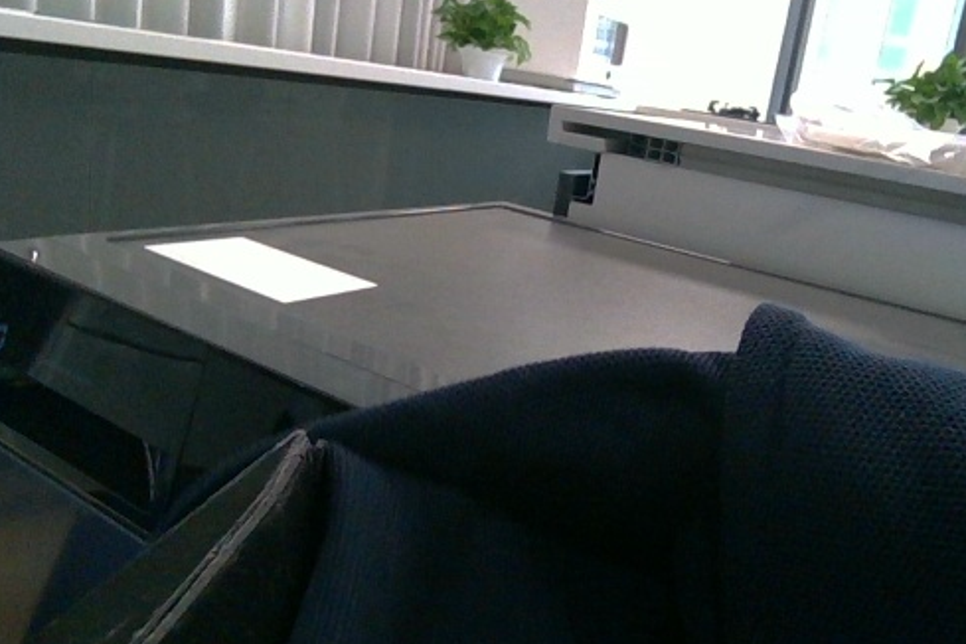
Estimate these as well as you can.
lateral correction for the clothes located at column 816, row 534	0.7 inches right
